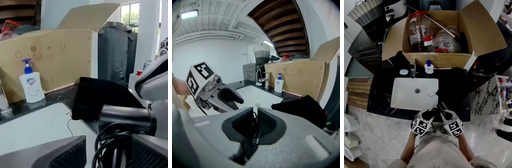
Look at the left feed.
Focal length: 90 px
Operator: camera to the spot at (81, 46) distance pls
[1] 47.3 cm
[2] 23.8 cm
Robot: 1
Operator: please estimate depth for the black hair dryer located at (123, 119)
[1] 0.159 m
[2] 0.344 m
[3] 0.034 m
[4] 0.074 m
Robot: 1
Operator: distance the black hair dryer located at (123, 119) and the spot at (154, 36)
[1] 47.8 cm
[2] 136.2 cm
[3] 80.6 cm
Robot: 2
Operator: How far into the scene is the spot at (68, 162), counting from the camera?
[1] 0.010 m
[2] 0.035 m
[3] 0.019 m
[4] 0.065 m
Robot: 4
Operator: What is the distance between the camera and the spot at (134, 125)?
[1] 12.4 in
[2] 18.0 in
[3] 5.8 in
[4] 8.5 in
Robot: 3
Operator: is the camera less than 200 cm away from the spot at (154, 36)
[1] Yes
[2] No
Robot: 1
